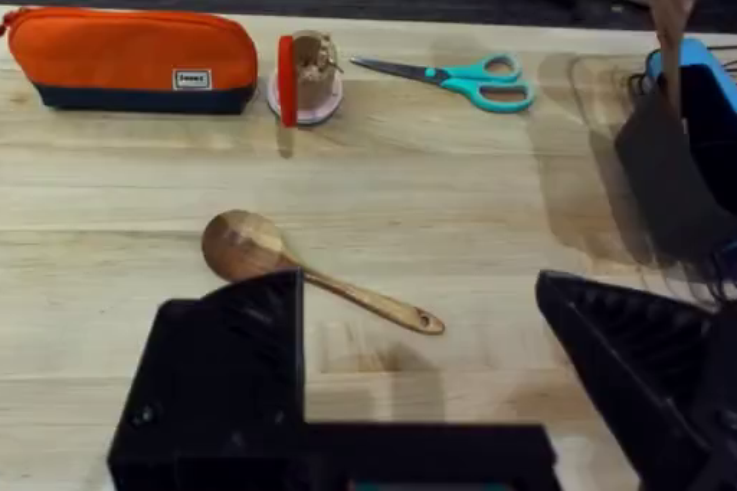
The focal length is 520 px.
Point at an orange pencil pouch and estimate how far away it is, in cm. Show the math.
Position in the image: (130, 59)
Edge pixels: (12, 56), (257, 65)
Apparent span = sqrt((257 - 12)^2 + (65 - 56)^2) = 245 px
Physical span ≈ 23.2 cm
Depth = focal length * physical span / apparent span = 520 * 23.2 / 245 = 49.2 cm
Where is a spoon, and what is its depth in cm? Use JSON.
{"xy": [317, 278], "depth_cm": 49.8}
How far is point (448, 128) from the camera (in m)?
0.58
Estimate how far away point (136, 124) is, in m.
0.55
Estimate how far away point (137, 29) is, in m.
0.48
